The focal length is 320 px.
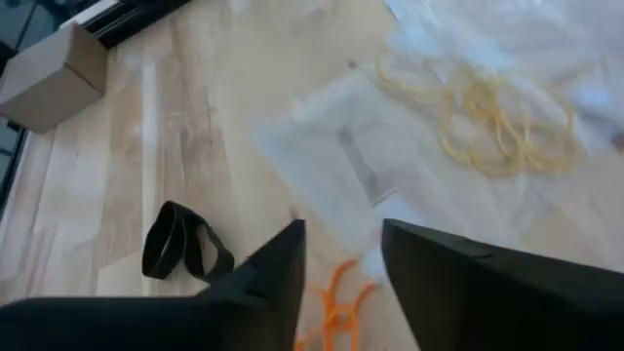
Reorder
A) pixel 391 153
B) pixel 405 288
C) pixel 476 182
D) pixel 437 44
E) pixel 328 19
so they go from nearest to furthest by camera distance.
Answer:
pixel 405 288 → pixel 476 182 → pixel 391 153 → pixel 437 44 → pixel 328 19

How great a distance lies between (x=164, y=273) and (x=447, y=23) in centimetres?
29.0

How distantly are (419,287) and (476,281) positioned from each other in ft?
0.064

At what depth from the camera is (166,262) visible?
223mm

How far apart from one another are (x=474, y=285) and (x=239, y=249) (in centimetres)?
18.1

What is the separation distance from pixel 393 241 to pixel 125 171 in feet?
0.970

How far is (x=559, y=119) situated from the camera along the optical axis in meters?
0.186

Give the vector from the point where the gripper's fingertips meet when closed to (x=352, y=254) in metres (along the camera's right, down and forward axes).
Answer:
(0.013, 0.028, 0.081)

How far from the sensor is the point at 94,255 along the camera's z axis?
263mm

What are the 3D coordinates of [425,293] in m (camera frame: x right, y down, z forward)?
(0.027, 0.028, 0.075)

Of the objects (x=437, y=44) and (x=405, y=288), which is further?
(x=437, y=44)

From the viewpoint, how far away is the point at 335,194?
213mm

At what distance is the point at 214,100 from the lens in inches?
12.16

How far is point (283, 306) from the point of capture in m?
0.065

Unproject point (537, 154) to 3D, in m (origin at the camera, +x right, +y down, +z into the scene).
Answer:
(0.130, -0.013, 0.181)

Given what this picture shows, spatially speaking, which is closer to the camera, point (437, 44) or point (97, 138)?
point (437, 44)

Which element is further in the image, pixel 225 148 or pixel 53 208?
pixel 53 208

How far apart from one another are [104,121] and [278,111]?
0.752 feet

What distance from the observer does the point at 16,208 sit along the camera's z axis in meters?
0.338

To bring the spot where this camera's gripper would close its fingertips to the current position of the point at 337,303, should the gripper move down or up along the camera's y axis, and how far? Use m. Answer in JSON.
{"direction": "down", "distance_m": 0.054}

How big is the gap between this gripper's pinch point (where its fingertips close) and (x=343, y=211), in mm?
97

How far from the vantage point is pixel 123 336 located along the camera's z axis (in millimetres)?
35

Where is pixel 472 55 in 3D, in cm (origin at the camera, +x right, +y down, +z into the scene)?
(11.6, -9.0, 22.9)

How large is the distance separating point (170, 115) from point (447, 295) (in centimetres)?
32.3

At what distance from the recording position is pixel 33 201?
332mm

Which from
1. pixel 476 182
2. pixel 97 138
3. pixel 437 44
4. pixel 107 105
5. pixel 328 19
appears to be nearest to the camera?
pixel 476 182

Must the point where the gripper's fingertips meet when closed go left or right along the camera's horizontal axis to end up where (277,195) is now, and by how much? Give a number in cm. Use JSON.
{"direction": "left", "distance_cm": 3.7}
